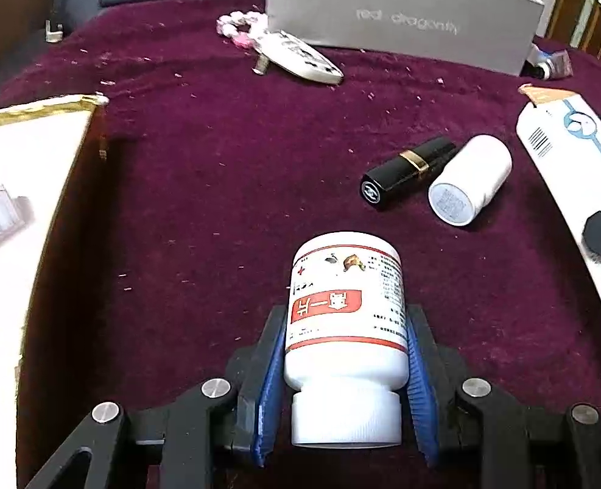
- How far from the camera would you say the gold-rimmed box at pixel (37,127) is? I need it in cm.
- About 20.3 cm
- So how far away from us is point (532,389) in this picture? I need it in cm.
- About 13.7 cm
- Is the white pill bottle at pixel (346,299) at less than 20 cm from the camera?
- Yes
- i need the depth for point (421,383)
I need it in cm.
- About 8.2 cm
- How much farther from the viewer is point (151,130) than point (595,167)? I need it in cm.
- About 11.8 cm
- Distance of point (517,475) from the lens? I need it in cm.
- About 4.9 cm
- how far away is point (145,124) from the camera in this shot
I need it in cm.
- About 25.3 cm
